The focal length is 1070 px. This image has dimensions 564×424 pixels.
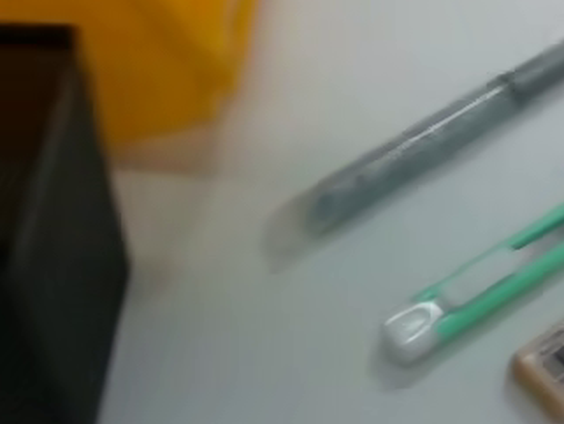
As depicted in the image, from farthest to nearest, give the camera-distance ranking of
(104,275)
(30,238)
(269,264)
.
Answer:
(269,264), (104,275), (30,238)

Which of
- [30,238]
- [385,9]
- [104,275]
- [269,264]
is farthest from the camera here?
[385,9]

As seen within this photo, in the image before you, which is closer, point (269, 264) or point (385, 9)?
point (269, 264)

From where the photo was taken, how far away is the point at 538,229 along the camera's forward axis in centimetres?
34.4

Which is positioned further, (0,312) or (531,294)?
(531,294)

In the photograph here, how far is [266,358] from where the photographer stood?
331mm

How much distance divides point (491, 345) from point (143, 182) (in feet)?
0.426

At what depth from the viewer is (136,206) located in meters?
0.367

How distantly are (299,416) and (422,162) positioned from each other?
0.322 ft

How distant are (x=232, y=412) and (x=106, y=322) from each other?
47 mm

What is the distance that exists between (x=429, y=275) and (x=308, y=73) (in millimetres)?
97

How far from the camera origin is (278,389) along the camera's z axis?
1.064ft

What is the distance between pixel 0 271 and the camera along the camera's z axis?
0.225 meters

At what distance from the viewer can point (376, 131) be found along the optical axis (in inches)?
15.06

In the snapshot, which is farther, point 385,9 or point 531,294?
point 385,9

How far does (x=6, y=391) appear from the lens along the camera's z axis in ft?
0.903

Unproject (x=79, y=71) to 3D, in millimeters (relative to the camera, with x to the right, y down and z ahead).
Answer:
(-50, -35, 265)

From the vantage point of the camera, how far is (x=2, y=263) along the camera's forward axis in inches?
8.92

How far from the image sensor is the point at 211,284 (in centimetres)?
34.7

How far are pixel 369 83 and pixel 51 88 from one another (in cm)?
14.8

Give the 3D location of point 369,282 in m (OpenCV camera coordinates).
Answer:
(0.028, 0.023, 0.345)

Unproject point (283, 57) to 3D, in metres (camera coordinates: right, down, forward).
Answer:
(0.001, -0.058, 0.405)

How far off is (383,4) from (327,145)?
0.236 ft
